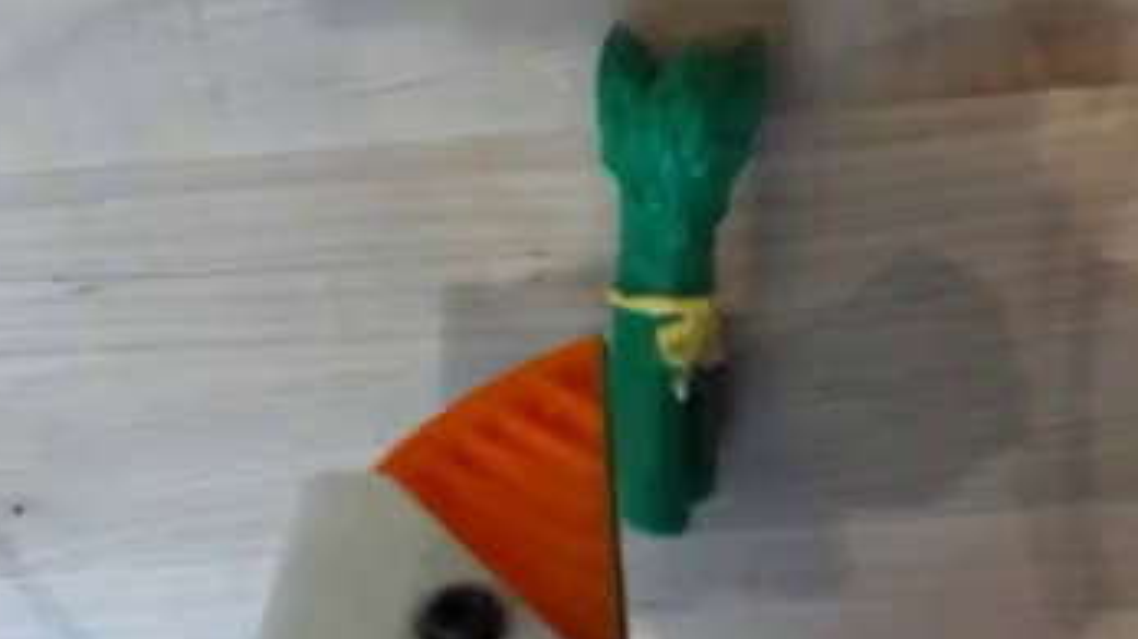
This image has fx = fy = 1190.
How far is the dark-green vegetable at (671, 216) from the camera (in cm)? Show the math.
Actual span ≈ 9.6 cm
Opposite edges: (649, 532), (684, 42)
Apparent span = √((684 − 649)² + (532 − 42)²) = 491 px
Depth = focal length × actual span ÷ apparent span = 1190 × 9.6 ÷ 491 = 23.3 cm
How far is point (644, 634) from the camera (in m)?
0.27
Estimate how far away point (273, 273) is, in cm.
26.1
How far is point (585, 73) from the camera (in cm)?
25.1
